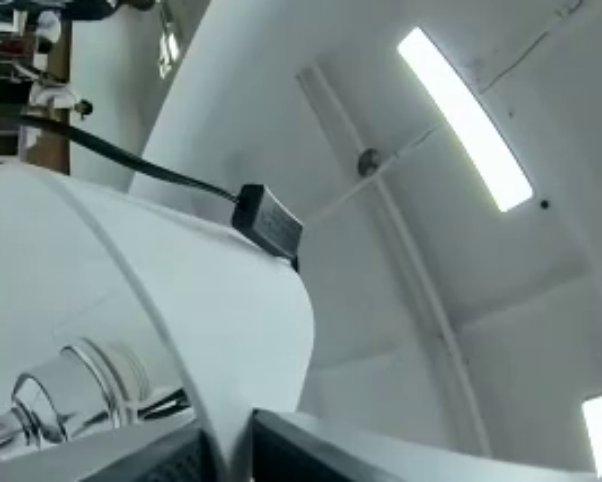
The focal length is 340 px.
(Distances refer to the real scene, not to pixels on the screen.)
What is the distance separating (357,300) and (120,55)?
6.289 metres

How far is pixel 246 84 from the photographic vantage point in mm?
3465

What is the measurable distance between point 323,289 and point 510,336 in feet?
5.769

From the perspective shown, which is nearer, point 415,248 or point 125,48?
point 415,248

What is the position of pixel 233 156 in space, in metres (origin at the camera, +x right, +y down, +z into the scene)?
(-0.896, -1.157, 4.490)

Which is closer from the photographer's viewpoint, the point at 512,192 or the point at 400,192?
the point at 512,192

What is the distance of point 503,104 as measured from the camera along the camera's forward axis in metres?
2.360

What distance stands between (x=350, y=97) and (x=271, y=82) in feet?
2.967

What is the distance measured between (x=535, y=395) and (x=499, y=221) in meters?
1.279

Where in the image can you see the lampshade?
(138, 318)

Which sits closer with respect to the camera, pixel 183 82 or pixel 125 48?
pixel 183 82

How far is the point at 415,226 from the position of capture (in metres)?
2.894

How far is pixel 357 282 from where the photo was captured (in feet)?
10.584

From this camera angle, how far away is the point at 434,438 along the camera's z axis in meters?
2.604

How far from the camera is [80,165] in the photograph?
4286 mm

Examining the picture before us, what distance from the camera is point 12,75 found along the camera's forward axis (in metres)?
3.644

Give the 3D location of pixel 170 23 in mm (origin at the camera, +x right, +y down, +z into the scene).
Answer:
(-2135, -3835, 5046)

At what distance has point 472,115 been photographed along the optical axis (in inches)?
69.76
